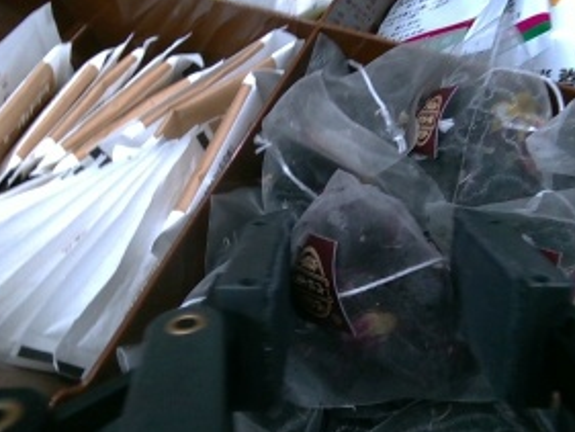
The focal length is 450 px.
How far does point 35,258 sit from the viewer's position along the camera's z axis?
0.12 meters

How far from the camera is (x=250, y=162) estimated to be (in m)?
0.13

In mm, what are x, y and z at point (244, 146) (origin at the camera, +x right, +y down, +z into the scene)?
(-11, -19, 124)

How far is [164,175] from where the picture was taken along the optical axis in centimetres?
12.1

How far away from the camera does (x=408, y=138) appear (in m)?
0.12

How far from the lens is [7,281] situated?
0.385 ft

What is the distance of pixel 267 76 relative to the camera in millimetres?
131

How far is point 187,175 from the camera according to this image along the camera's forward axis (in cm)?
12.5

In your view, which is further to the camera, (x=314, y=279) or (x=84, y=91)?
(x=84, y=91)

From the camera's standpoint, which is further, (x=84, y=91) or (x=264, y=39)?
(x=84, y=91)

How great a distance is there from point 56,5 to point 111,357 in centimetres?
15.3

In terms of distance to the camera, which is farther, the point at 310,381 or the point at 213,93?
the point at 213,93

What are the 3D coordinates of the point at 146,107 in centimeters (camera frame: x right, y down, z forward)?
(-4.5, -3.5, 14.8)

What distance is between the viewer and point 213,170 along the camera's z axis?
121 millimetres

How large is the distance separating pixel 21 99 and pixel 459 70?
146mm

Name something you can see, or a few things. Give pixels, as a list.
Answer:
- clear tea bag (367,306)

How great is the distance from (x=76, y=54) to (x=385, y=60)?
0.413 feet

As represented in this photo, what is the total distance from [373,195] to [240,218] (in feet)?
0.13
